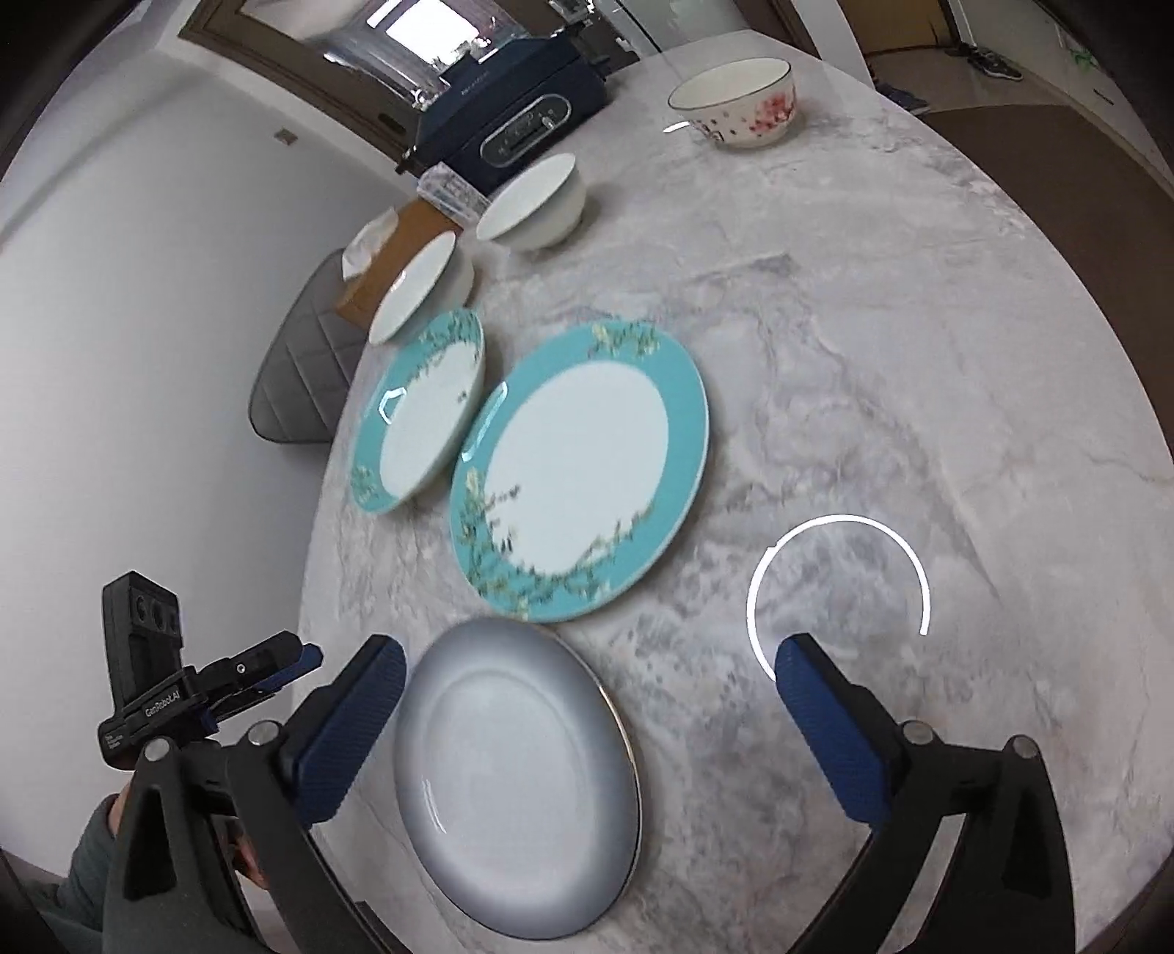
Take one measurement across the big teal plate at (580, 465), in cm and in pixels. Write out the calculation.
Physical span ≈ 20.2 cm
Opposite edges: (488, 602), (669, 336)
Apparent span = √((669 − 488)² + (602 − 336)²) = 322 px
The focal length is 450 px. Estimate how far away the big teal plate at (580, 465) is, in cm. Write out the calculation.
Distance from the camera = focal length × physical span ÷ apparent span = 450 × 20.2 ÷ 322 = 28.2 cm
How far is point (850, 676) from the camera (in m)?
0.157
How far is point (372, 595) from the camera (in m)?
0.403
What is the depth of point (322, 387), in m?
0.887
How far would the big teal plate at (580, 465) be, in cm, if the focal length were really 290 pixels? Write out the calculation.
Distance from the camera = focal length × physical span ÷ apparent span = 290 × 20.2 ÷ 322 = 18.2 cm
